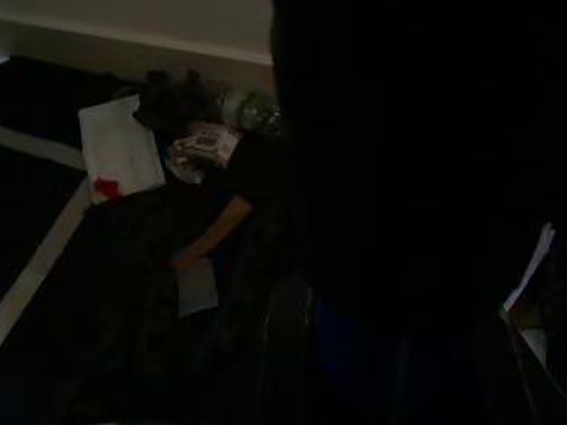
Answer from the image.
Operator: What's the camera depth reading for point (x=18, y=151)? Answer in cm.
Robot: 99.0 cm
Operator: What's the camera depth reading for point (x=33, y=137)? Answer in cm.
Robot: 100.3 cm
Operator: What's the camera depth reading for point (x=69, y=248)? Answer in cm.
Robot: 87.9 cm
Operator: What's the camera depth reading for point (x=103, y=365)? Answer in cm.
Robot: 74.9 cm
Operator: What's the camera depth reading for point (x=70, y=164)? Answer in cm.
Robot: 96.0 cm
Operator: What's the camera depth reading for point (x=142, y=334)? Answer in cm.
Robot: 77.4 cm
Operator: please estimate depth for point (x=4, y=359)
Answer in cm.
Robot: 80.8 cm
